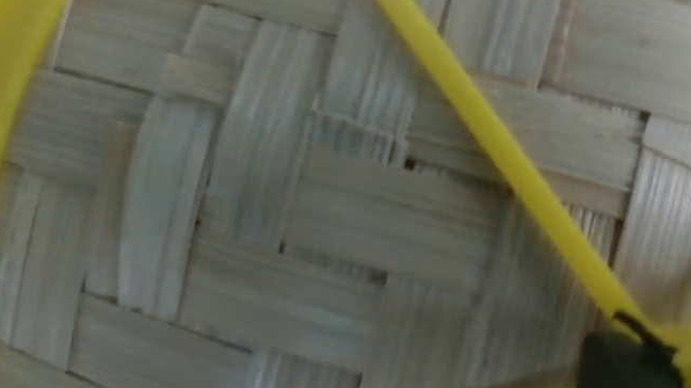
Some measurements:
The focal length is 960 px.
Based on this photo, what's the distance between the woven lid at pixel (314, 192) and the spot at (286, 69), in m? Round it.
Roughly 0.02 m.
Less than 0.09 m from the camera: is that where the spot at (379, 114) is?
No.
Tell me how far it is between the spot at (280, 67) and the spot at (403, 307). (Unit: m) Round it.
Roughly 0.04 m.
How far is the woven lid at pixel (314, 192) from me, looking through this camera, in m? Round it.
Roughly 0.13 m.
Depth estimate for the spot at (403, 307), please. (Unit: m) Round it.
Roughly 0.13 m.
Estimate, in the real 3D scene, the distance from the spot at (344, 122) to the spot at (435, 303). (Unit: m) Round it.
Roughly 0.03 m.
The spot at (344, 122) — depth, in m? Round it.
Roughly 0.13 m.
